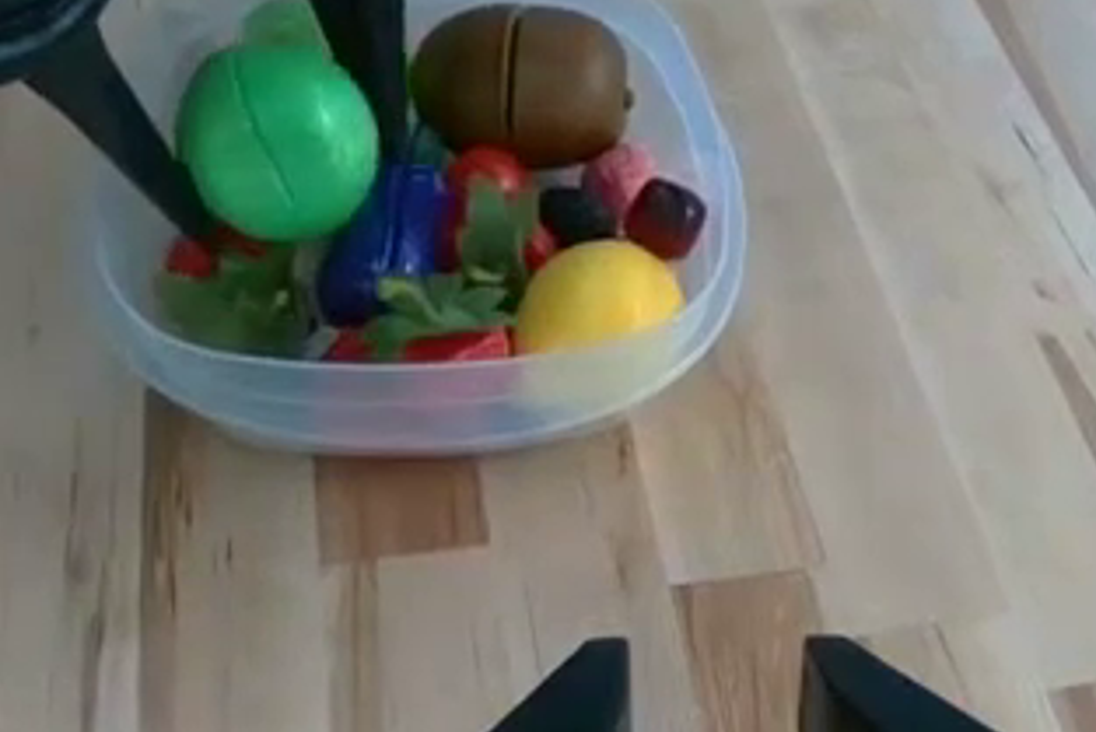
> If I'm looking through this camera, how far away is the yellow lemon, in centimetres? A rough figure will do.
approximately 29 cm
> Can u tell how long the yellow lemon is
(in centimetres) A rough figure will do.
approximately 4 cm
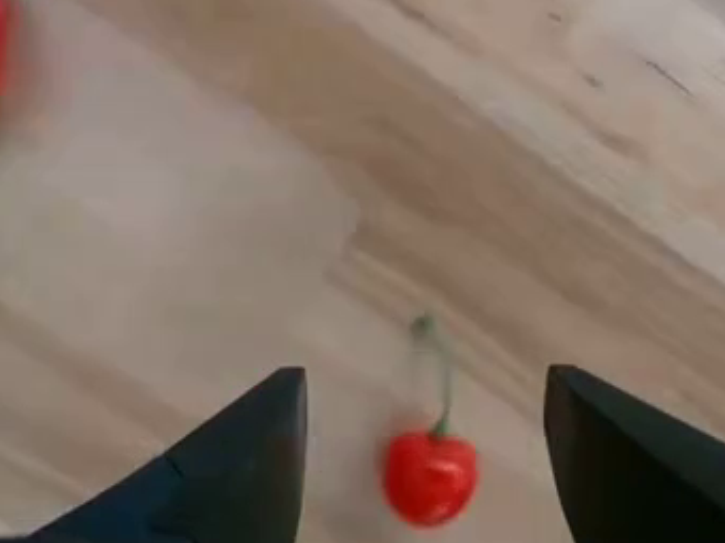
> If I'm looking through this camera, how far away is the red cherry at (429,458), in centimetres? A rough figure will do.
approximately 19 cm
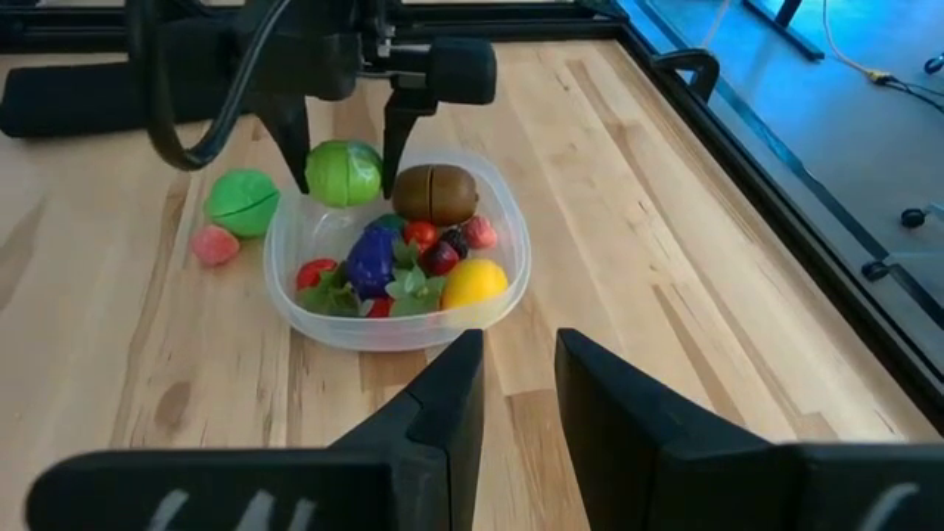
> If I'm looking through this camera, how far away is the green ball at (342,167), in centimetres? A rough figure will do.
approximately 30 cm
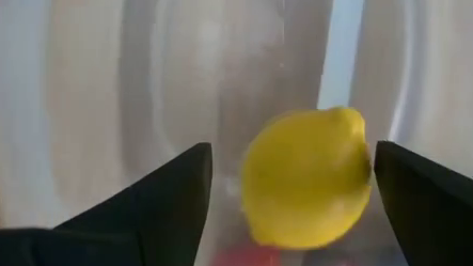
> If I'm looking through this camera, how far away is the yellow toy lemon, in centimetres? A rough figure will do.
approximately 11 cm
